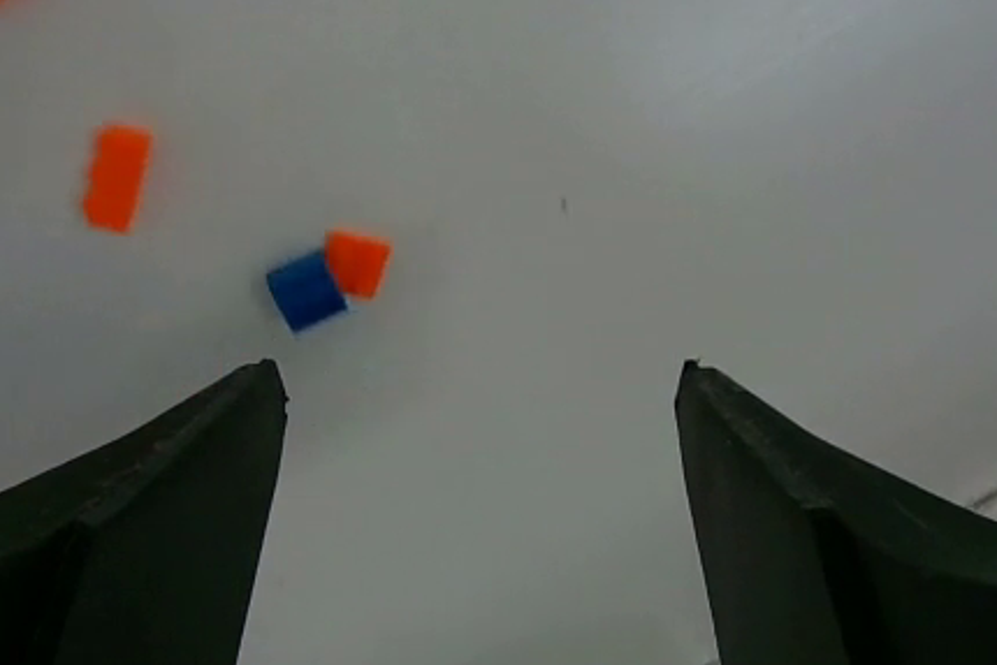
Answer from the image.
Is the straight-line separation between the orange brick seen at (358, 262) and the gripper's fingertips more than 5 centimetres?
Yes
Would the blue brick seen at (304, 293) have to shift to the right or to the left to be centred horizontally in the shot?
Right
